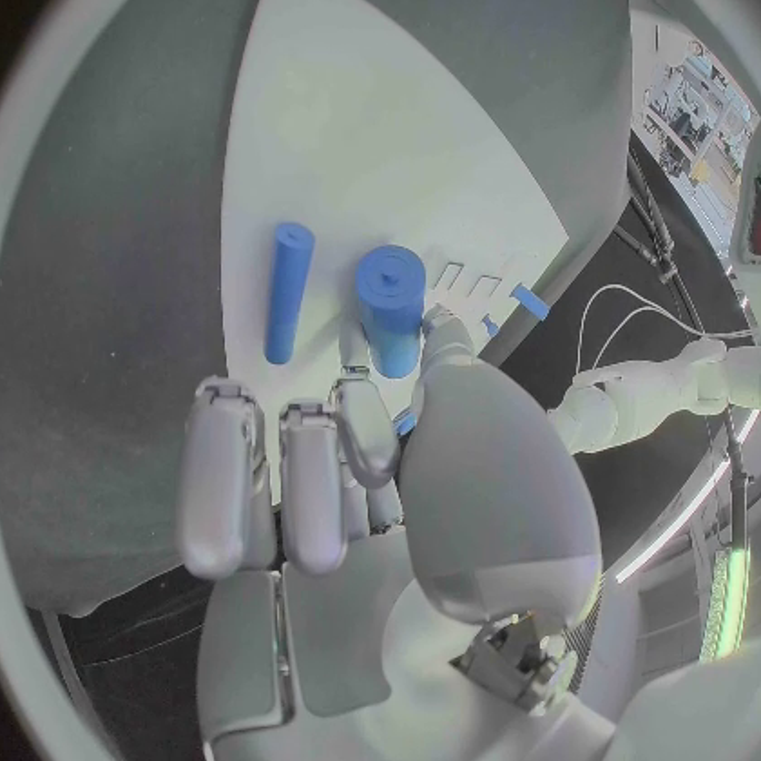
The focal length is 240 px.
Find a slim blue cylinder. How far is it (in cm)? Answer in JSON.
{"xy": [287, 288], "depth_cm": 7.6}
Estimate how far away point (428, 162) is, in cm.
8.9
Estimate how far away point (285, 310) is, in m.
0.082
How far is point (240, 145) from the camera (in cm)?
4.6
